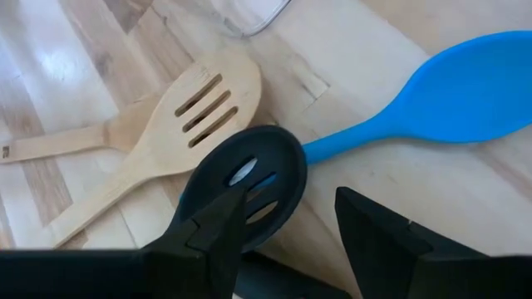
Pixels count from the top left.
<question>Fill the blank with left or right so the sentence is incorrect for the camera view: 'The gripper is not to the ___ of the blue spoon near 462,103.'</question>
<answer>left</answer>
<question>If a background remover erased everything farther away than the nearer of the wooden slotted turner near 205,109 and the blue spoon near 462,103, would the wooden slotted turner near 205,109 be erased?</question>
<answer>yes</answer>
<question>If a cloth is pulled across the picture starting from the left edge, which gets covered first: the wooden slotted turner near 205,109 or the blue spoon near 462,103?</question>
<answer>the wooden slotted turner</answer>
